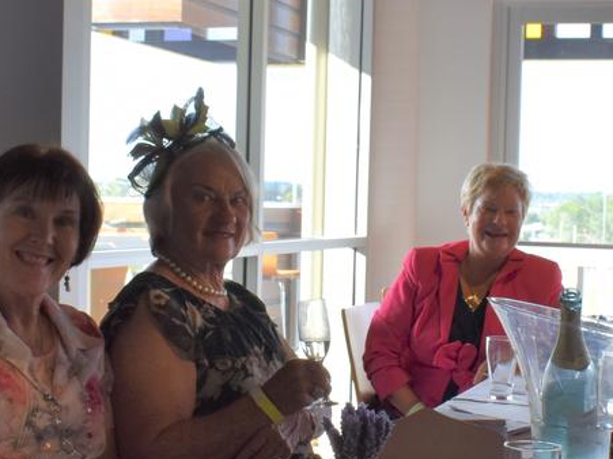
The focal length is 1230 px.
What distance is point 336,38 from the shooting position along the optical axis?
6324 millimetres

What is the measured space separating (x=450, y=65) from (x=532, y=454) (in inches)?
199

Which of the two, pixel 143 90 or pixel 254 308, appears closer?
pixel 254 308

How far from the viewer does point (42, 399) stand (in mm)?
2269

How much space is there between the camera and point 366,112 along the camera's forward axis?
6.53 m

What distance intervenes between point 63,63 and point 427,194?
11.0 ft

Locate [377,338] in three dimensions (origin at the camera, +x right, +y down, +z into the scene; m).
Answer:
(0.26, 0.40, 4.45)

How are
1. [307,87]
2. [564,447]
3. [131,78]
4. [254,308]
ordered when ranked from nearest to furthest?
[564,447] → [254,308] → [131,78] → [307,87]

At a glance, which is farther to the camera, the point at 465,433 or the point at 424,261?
the point at 424,261

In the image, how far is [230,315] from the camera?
256cm

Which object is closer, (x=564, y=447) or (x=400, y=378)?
(x=564, y=447)

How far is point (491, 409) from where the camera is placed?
297cm

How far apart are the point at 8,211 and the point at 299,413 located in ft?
2.25

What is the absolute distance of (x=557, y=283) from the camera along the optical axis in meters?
4.38

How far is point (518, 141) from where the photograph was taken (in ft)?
21.8

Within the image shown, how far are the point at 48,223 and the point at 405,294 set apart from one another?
2220mm

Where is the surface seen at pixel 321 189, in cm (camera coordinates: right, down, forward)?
(8, -20, 624)

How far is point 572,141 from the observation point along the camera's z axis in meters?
6.57

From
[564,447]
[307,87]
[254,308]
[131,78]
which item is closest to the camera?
[564,447]

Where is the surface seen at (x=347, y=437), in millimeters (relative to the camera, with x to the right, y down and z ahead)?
(47, 240, 1405)

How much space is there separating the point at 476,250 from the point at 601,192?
2.27m

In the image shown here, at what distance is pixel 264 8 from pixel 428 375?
1830 mm

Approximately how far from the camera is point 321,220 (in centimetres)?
622
